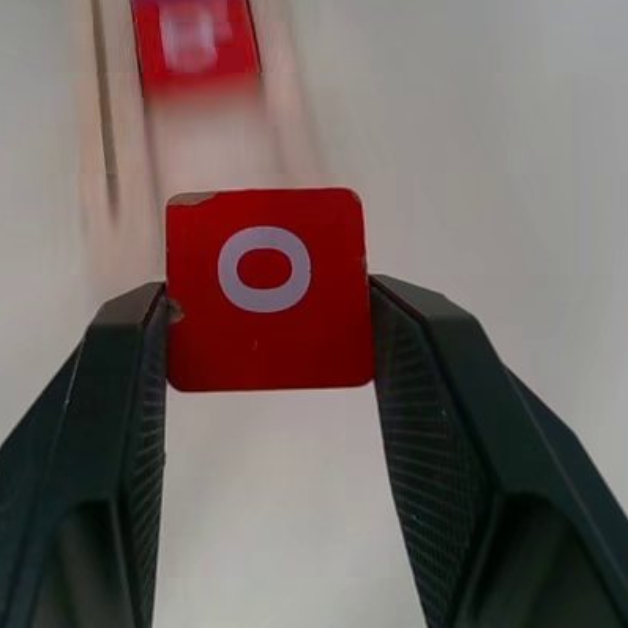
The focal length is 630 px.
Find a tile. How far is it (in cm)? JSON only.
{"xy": [264, 284], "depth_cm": 9.7}
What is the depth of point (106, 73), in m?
0.190
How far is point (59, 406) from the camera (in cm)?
6.8
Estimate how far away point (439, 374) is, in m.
0.069
